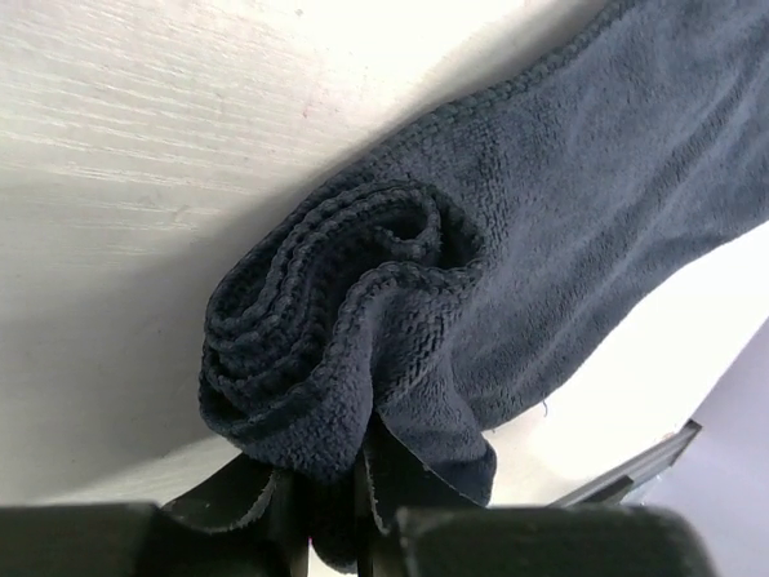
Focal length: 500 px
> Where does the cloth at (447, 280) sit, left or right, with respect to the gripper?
right
